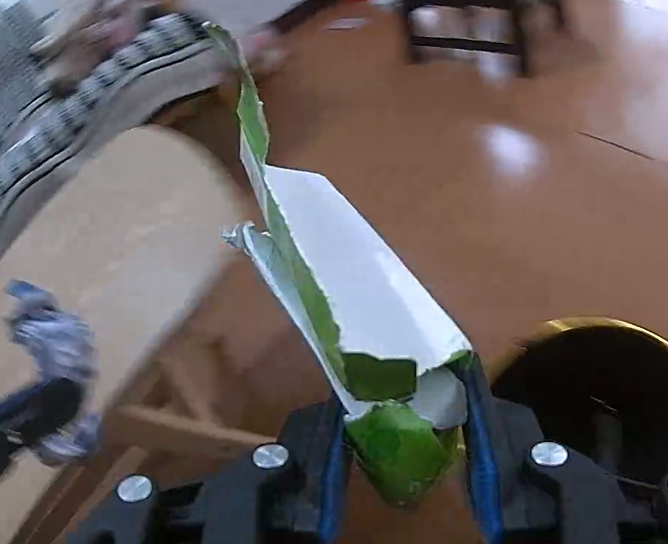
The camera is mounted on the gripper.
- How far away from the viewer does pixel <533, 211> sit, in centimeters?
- About 80.2 cm
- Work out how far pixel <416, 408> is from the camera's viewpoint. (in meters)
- About 0.096 m
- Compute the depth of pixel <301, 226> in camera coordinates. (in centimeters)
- About 12.2 cm
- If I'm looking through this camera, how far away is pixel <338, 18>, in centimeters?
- About 183.6 cm
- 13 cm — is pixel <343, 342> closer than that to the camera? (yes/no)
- Yes
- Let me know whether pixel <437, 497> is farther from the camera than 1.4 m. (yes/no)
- No
